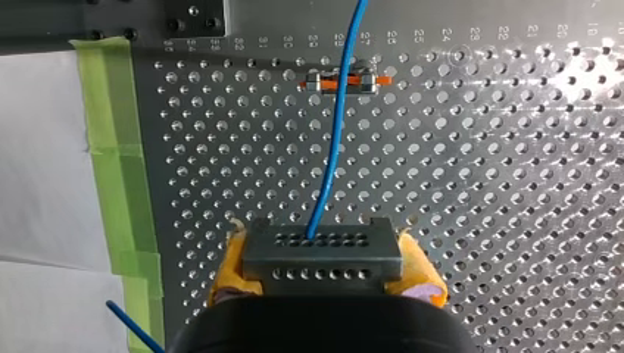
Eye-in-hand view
Input: From the point at (530, 178), how far is the point at (526, 94)?
A: 113 mm
B: 65 mm
C: 38 mm
D: 22 mm
Output: B
Input: Next, the distance between the point at (564, 96) and the point at (443, 91).
A: 148 mm
B: 254 mm
C: 86 mm
D: 50 mm
Output: C
Input: What distance is the point at (564, 96) from the camera at?
A: 328 mm
B: 575 mm
Output: A
Input: the depth at the point at (501, 331)?
A: 81 mm
B: 229 mm
C: 136 mm
D: 386 mm
Output: D
Input: Give me the direct distance from the point at (133, 158) to the point at (501, 331).
A: 581 mm
B: 357 mm
Output: B
Input: Say the depth of the point at (530, 178).
A: 748 mm
B: 347 mm
Output: B
Input: camera to the point at (133, 158) longer than camera to the point at (526, 94)?
A: Yes
B: No
Output: A
